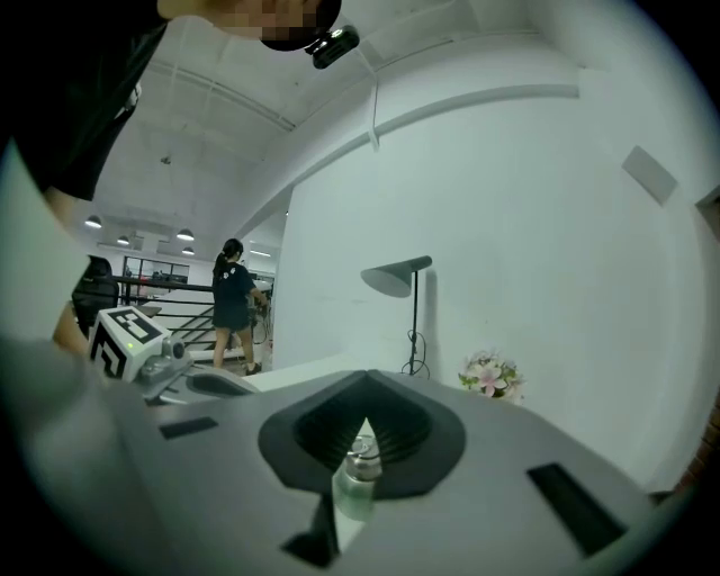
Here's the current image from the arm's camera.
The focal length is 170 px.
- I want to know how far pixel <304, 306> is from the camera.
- That's 1143 mm.
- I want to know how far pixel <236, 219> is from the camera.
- That's 3079 mm.
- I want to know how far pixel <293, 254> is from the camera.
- That's 1332 mm.
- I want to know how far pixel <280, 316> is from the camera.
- That's 1368 mm.
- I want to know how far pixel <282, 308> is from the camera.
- That's 1352 mm.
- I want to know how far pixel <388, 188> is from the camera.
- That's 800 mm.
